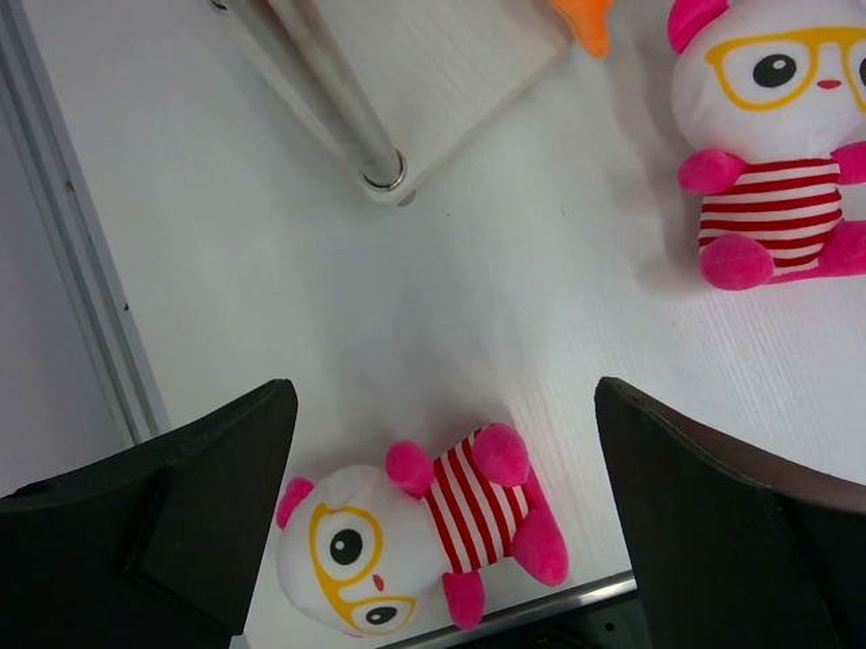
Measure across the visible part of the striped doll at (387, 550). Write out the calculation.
Physical size ≈ 18.1 cm
Edges: (283, 587), (543, 497)
Apparent size = √((543 - 283)² + (587 - 497)²) = 275 px
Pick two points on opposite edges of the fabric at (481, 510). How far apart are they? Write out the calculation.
Physical size ≈ 7.9 cm
Edges: (455, 448), (501, 558)
Apparent size = √((501 - 455)² + (558 - 448)²) = 119 px
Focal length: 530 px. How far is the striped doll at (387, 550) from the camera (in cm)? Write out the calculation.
Depth = focal length × physical size / apparent size = 530 × 18.1 / 275 = 34.9 cm
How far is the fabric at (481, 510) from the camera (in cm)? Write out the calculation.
Depth = focal length × physical size / apparent size = 530 × 7.9 / 119 = 35.2 cm
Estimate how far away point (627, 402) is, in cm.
12.3
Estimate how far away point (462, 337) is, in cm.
40.5
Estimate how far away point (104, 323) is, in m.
0.444
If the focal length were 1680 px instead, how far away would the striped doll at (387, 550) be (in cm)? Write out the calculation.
Depth = focal length × physical size / apparent size = 1680 × 18.1 / 275 = 110.6 cm
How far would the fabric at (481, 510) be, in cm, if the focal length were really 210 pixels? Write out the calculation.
Depth = focal length × physical size / apparent size = 210 × 7.9 / 119 = 13.9 cm
